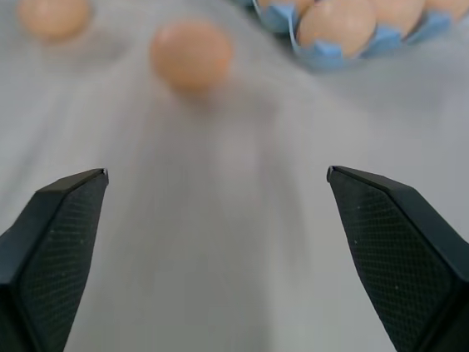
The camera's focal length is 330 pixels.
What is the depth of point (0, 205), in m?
0.153
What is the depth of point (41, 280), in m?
0.061
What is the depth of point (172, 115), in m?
0.194
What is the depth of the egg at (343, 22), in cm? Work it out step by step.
Physical span ≈ 4.1 cm
Opposite edges: (305, 13), (374, 30)
Span in pixels = √((374 − 305)² + (30 − 13)²) = 71 px
Depth = focal length × physical span / span in pixels = 330 × 4.1 / 71 = 19.1 cm
